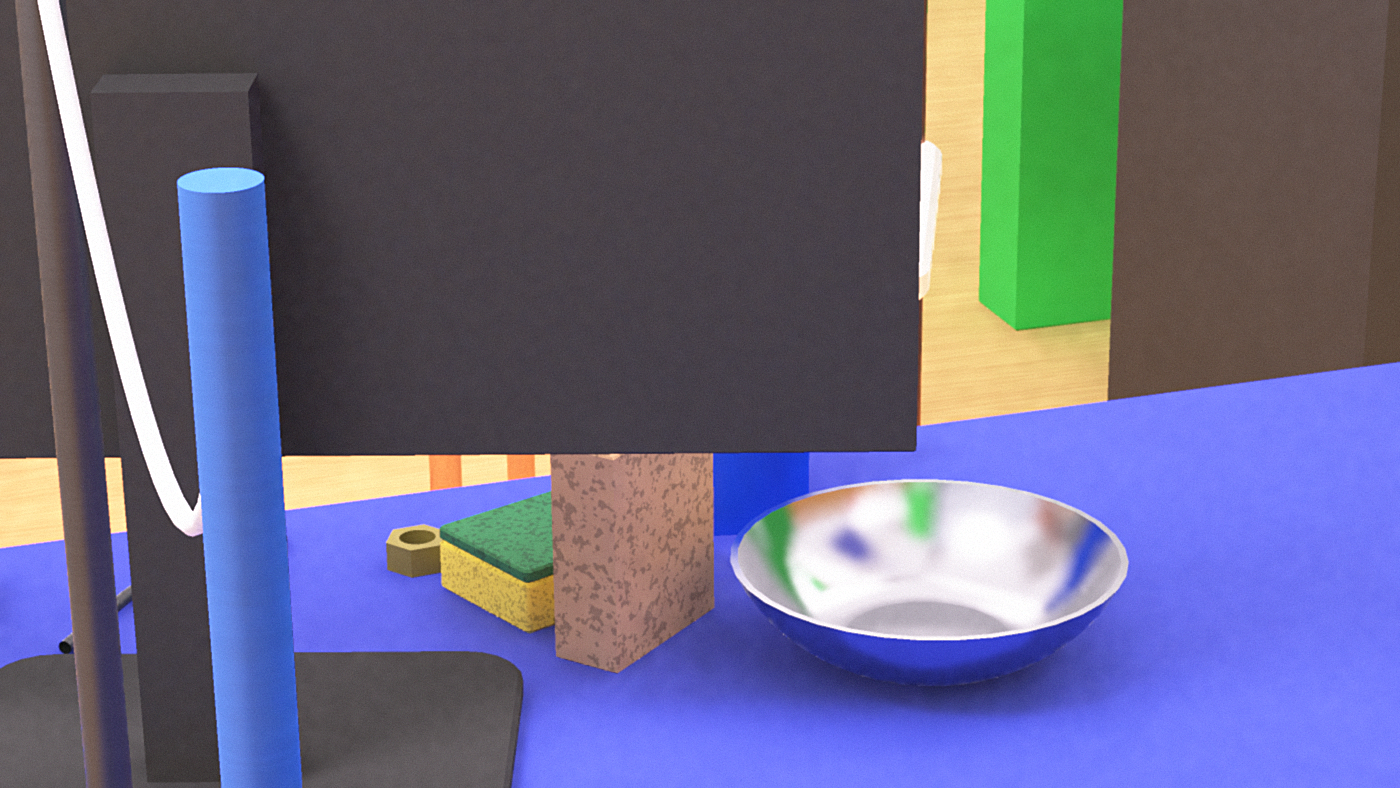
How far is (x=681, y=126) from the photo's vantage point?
3.609 feet

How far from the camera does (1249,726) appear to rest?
122.1cm

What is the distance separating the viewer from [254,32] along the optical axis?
1088 mm

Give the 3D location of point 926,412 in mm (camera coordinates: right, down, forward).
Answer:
(258, 21, 3491)

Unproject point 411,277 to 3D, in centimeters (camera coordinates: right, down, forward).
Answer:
(-10.5, -4.3, 112.1)

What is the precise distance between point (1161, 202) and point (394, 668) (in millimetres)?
2052

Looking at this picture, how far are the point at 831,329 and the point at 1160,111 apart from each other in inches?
82.76

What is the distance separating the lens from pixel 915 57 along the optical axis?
1.091 meters

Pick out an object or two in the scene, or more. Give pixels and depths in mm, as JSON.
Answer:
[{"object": "box", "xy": [629, 552], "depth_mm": 1260}]

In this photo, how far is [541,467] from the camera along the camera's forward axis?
10.982 ft

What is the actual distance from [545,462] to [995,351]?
625 millimetres

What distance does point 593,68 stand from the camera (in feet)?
3.585

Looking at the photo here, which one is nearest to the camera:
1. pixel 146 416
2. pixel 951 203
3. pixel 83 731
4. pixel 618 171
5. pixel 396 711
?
pixel 146 416

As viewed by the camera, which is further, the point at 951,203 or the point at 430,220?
the point at 951,203

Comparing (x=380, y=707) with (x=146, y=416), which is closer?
(x=146, y=416)

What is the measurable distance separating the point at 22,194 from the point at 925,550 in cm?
44.0

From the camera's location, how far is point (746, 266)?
1119mm

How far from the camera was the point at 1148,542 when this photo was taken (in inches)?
54.83
